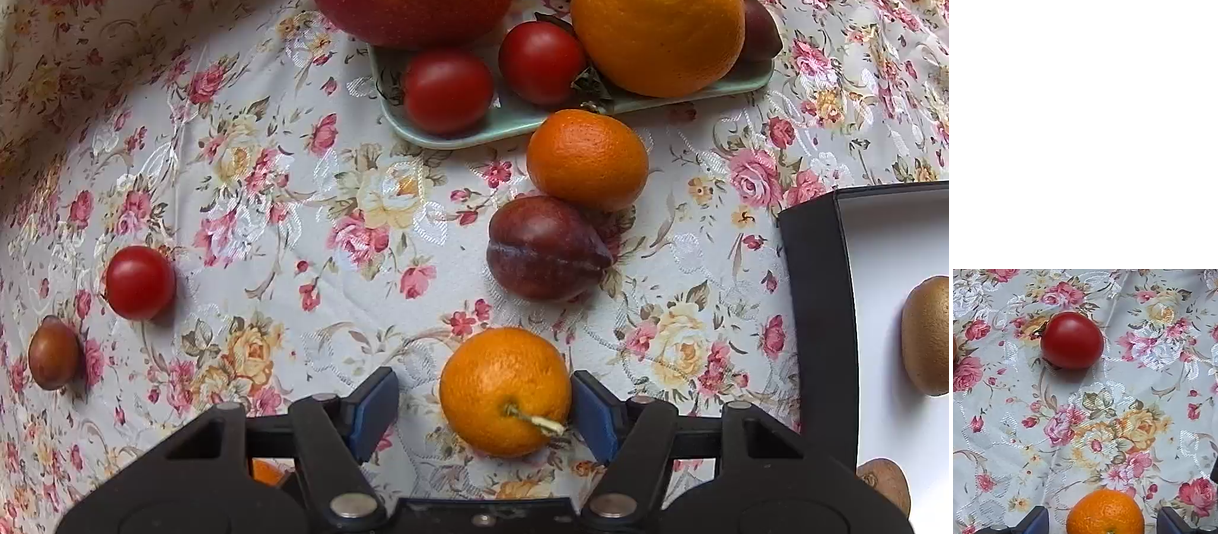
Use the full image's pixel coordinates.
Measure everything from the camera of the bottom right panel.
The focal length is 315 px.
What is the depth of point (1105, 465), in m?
0.175
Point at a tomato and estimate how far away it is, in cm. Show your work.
Location: (1072, 340)
Opposite edges: (1049, 363), (1092, 320)
Span in pixels = √((1092 - 1049)² + (363 - 320)²) = 61 px
Real span ≈ 3.4 cm
Depth = focal length · real span / span in pixels = 315 · 3.4 / 61 = 17.6 cm
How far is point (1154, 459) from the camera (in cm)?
17.8
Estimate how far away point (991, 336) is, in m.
0.182
